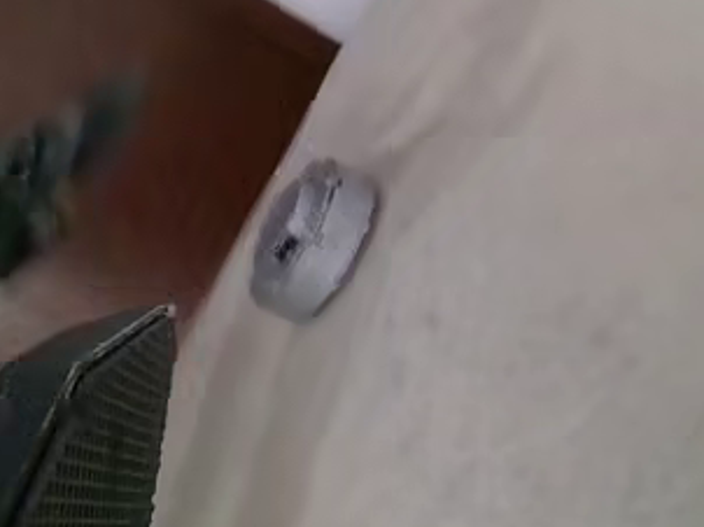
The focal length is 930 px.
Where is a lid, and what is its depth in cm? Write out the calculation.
Pixel: (313, 239)
Edge pixels: (274, 314), (347, 168)
Size in pixels = sqrt((347 - 274)^2 + (314 - 168)^2) = 163 px
Actual size ≈ 9.4 cm
Distance = focal length * actual size / size in pixels = 930 * 9.4 / 163 = 53.6 cm
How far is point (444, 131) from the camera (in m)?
0.486
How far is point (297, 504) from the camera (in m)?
0.427
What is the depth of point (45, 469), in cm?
6.8
